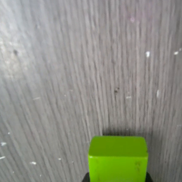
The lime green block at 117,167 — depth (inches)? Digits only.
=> 2.7
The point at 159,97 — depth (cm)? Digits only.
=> 7.3
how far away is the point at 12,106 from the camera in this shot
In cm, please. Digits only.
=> 8.7
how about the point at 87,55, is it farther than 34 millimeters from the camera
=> yes
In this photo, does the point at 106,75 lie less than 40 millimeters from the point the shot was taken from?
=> no
